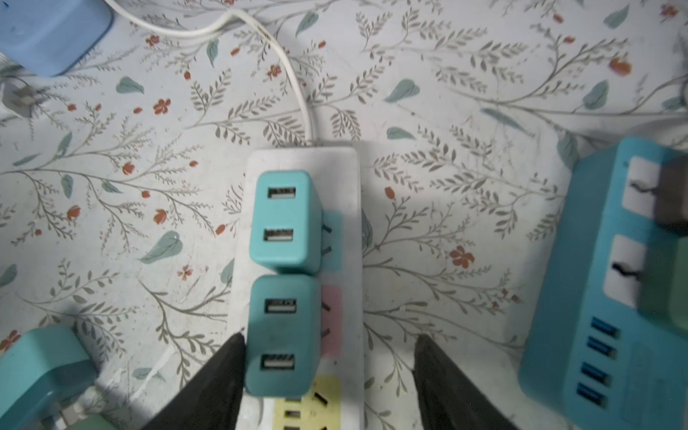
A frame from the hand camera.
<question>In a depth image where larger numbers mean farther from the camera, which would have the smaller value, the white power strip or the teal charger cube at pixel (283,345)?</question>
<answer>the teal charger cube</answer>
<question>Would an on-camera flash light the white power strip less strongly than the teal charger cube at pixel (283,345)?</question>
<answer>yes</answer>
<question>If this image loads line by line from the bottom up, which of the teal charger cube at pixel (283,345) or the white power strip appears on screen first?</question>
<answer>the teal charger cube</answer>
